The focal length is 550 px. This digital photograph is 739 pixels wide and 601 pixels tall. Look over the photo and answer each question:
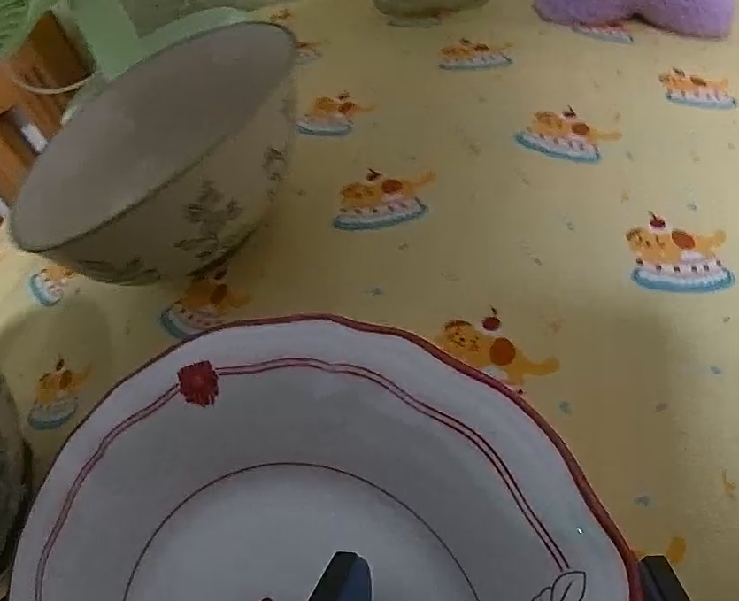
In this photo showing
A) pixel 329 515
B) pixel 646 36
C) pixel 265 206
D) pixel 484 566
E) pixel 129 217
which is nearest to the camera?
pixel 484 566

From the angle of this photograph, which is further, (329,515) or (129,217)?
(129,217)

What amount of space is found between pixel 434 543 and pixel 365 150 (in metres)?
0.18

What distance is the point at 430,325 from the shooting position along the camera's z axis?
178mm

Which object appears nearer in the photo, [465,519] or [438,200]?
[465,519]

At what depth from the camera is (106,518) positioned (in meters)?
0.14

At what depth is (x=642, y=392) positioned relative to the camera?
0.14m

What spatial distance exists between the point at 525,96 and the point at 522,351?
0.14 metres

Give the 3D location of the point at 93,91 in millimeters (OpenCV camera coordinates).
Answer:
(-222, -172, 368)

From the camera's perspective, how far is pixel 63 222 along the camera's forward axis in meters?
0.20

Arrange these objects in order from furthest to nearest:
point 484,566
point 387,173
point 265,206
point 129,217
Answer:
point 387,173 > point 265,206 > point 129,217 > point 484,566

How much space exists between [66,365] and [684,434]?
248 millimetres

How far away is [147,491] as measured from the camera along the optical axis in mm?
142

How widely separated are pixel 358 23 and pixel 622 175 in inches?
8.86

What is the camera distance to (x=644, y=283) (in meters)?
0.17

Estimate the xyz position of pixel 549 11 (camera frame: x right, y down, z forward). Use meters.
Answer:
(0.093, -0.179, 0.283)

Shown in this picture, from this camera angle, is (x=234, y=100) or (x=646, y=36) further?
(x=646, y=36)

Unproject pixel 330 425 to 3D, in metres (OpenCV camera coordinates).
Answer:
(-0.010, 0.030, 0.133)

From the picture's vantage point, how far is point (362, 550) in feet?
0.41

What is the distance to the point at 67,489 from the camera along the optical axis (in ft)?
0.46

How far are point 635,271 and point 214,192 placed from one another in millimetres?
140

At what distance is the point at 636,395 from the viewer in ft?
0.47

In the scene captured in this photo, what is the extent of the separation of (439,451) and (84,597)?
0.380ft
